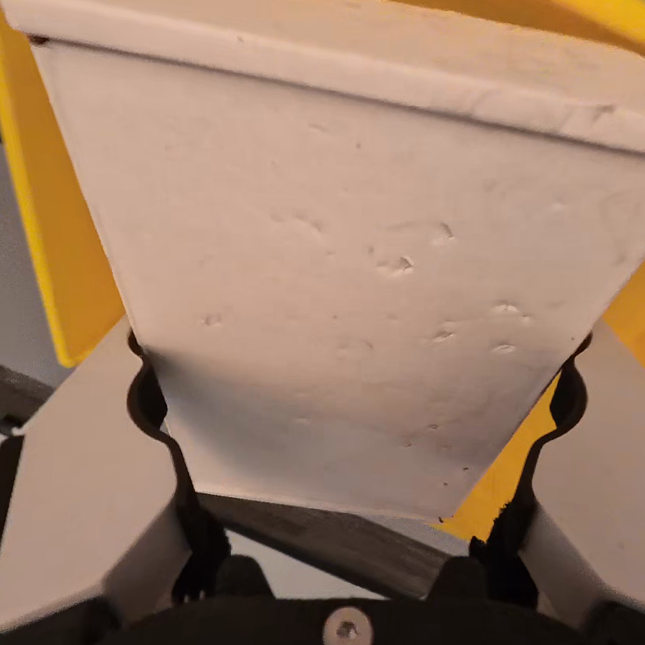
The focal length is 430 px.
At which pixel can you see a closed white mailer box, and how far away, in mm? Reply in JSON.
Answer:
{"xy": [337, 252], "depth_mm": 85}

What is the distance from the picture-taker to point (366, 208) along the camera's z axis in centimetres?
7.7

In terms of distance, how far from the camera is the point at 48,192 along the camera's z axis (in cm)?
17.0

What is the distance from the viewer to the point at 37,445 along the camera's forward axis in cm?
8.4

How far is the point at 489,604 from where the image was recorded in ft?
0.161

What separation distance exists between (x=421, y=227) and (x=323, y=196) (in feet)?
0.060

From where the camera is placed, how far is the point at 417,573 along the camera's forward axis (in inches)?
88.21

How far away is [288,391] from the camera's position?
0.116 metres

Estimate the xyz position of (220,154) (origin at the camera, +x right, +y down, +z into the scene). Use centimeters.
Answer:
(-1.7, -2.8, 7.5)

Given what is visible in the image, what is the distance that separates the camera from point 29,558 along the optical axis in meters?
0.065

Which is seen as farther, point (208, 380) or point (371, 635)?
point (208, 380)

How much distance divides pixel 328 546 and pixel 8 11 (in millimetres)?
2655

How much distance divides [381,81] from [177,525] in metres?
0.075

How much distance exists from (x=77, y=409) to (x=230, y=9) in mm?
78

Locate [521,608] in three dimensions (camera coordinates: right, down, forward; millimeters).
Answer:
(24, 35, 50)

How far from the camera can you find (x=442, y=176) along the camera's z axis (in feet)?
0.232
